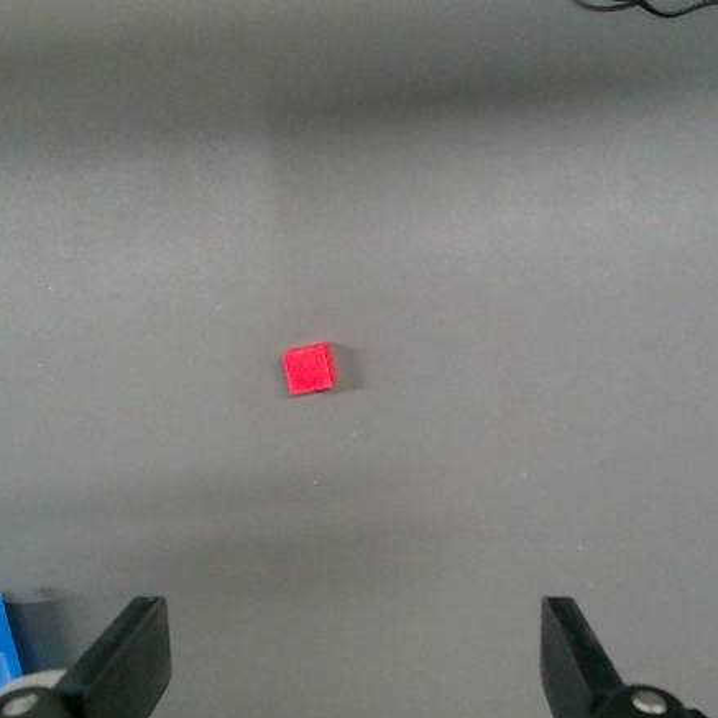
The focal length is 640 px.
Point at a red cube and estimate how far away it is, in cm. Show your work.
Position in the image: (311, 368)
Edges: (285, 374), (335, 364)
Apparent size = √((335 − 285)² + (374 − 364)²) = 51 px
Actual size ≈ 4.6 cm
Distance = focal length × actual size ÷ apparent size = 640 × 4.6 ÷ 51 = 57.7 cm
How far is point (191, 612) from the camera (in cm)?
61.2
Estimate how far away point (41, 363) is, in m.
0.584
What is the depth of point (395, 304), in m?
0.564
